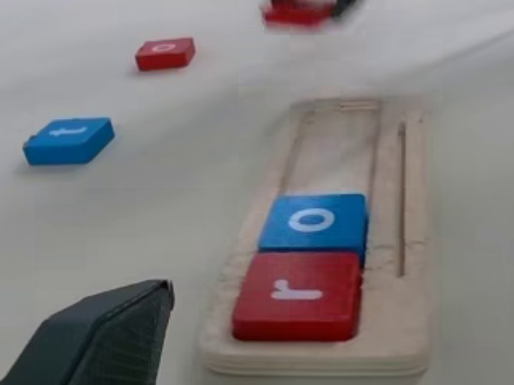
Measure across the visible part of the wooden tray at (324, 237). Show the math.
Physical span ≈ 5.9 cm
Edges: (239, 236), (428, 239)
Span in pixels = sqrt((428 - 239)^2 + (239 - 236)^2) = 189 px
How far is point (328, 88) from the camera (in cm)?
30.7
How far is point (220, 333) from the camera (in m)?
0.161
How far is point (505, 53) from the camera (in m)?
0.327
